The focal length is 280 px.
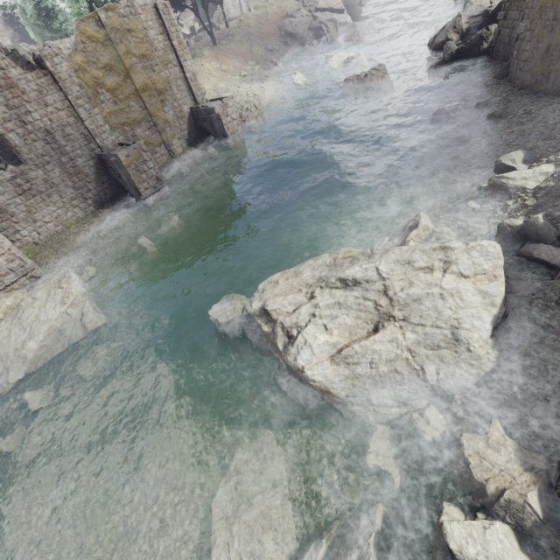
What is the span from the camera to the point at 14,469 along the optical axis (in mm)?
9852

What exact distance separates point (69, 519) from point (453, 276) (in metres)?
13.2

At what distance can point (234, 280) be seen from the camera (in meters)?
14.0

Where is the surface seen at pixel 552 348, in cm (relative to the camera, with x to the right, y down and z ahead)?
(651, 164, 668)

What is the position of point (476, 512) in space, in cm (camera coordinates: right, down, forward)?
(374, 443, 534)

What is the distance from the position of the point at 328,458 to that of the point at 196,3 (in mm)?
51352

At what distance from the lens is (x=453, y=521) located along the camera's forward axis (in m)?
5.25

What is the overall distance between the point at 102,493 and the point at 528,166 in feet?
61.8

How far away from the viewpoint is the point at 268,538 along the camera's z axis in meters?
6.73

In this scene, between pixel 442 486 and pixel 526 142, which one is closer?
pixel 442 486

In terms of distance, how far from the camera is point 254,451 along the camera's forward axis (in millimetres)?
8383

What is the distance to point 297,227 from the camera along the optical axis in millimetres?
15758

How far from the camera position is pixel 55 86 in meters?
17.0

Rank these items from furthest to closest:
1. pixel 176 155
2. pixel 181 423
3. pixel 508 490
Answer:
pixel 176 155, pixel 181 423, pixel 508 490

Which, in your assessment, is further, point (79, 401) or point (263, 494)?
point (79, 401)

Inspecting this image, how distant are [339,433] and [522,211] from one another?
9602 millimetres

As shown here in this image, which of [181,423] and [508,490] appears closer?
[508,490]

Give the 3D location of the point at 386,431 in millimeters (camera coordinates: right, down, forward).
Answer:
(2785, 3977, 7336)

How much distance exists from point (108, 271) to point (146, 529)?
12703 mm

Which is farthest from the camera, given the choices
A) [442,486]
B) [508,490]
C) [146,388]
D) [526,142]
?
[526,142]

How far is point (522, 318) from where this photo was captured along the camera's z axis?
289 inches

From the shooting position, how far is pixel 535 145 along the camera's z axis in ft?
37.4

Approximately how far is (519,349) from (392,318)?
313 cm
